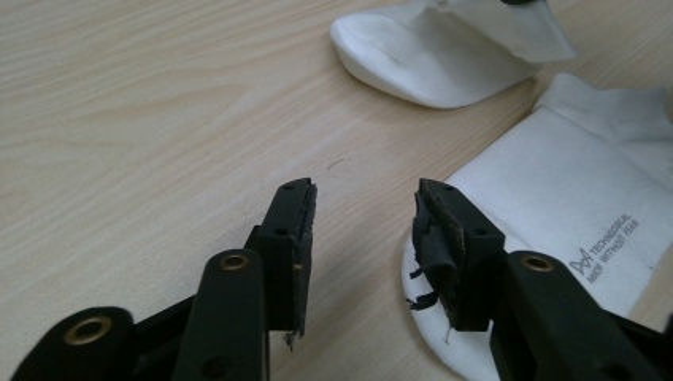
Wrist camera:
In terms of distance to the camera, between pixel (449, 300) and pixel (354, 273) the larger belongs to pixel (354, 273).
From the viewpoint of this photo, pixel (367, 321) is 11.6 centimetres away.
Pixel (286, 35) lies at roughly 18.5 centimetres from the camera.
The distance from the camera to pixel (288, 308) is 7.7 centimetres.
